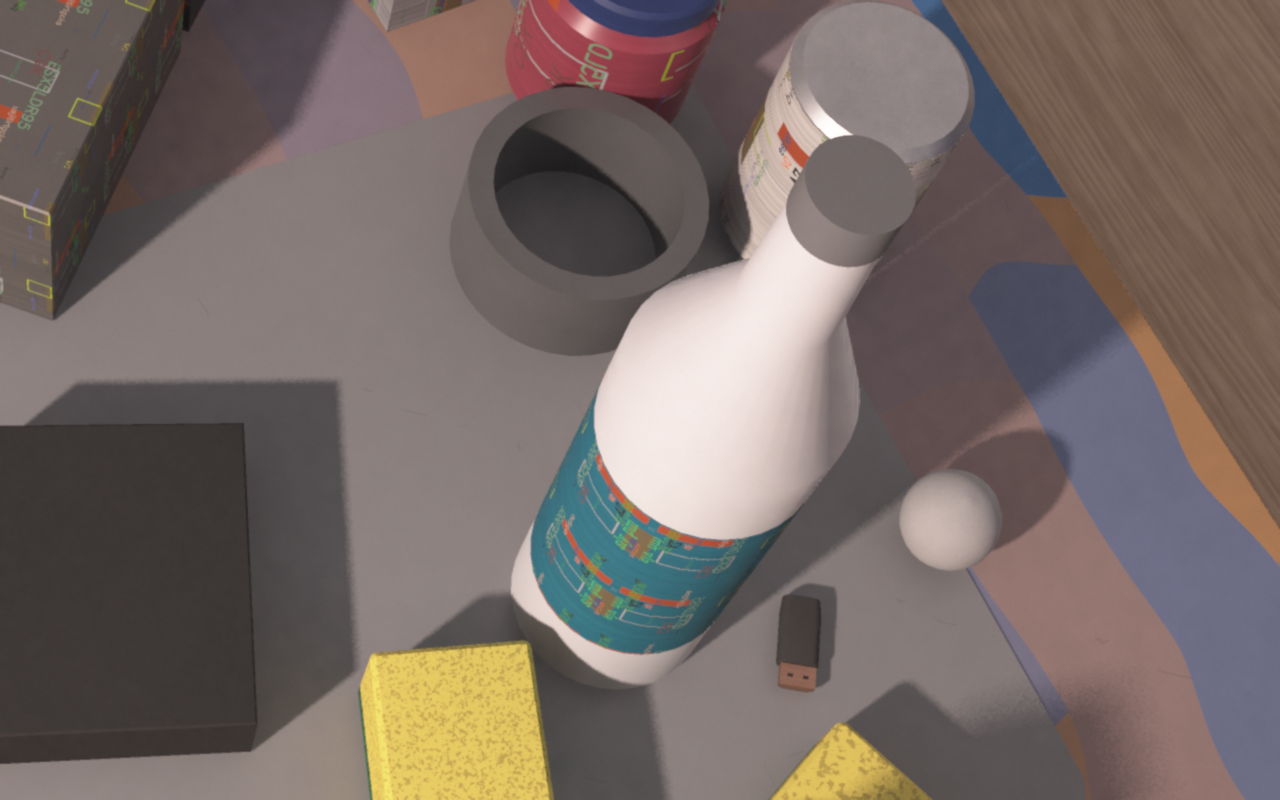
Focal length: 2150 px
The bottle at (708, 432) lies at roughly 62cm from the camera.
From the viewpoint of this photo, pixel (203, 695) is 73cm away.
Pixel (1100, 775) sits 83cm from the camera.
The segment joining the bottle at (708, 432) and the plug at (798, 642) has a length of 21cm.
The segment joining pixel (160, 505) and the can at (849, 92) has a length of 30cm.
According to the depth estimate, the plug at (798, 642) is 82cm from the camera.
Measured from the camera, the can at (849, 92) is 81cm away.
